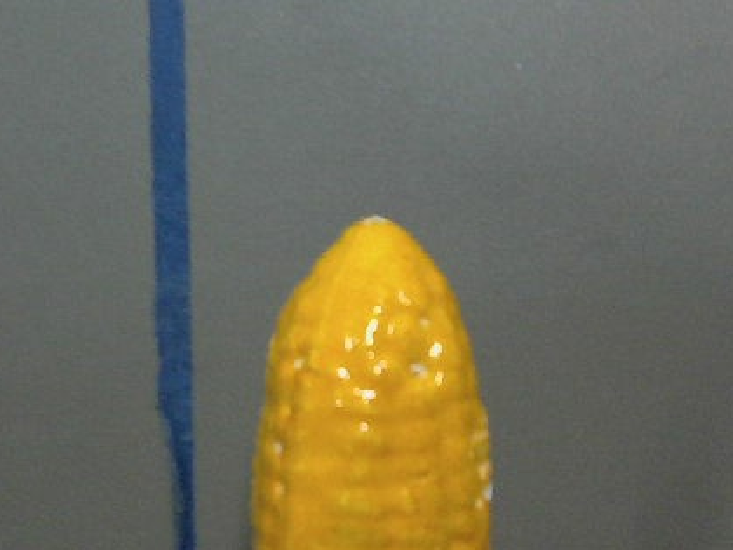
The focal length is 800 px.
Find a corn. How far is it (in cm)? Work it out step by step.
Position in the image: (373, 469)
Opposite edges: (262, 415), (484, 415)
Span in the image = 484 - 262 = 222 px
Physical span ≈ 4.3 cm
Distance from the camera = focal length · physical span / span in the image = 800 · 4.3 / 222 = 15.5 cm
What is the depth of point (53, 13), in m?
0.224
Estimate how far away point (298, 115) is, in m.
0.221
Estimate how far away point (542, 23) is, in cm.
22.0
